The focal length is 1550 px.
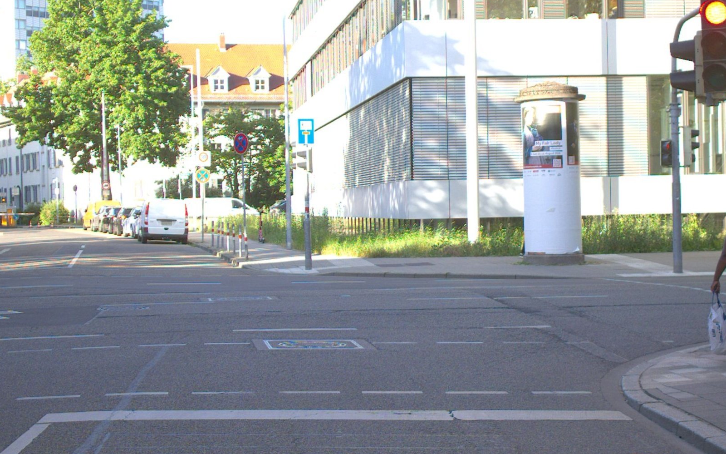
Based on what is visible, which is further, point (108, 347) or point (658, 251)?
point (658, 251)

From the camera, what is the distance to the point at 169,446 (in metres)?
10.1

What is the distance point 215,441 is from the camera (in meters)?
10.2

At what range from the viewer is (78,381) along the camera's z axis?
13706 millimetres

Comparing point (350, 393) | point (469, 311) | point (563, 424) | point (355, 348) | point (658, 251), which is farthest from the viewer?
point (658, 251)

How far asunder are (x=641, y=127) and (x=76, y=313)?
28.8 m

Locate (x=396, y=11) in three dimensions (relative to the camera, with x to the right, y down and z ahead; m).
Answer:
(1.14, -7.27, 52.94)

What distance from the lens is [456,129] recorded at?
4715cm

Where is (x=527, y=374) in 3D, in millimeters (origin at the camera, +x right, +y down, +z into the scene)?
(1514, 1346, 14272)

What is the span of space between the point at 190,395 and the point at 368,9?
161 feet

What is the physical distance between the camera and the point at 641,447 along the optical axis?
34.0ft

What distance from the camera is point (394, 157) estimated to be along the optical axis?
178 ft

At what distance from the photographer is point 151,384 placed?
1328 cm

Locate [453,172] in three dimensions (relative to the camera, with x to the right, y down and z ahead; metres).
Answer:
(2.73, -1.65, 47.14)

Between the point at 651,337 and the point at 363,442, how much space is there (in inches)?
322

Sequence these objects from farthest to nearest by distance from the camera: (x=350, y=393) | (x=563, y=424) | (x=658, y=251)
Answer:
(x=658, y=251)
(x=350, y=393)
(x=563, y=424)

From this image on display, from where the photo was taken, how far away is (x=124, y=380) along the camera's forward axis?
44.7 feet

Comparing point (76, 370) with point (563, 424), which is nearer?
point (563, 424)

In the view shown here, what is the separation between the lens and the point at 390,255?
134 feet

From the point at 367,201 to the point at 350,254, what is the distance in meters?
18.6

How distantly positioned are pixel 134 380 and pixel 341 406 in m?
2.47

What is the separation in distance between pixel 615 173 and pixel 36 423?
38030 mm

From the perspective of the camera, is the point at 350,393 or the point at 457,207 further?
the point at 457,207
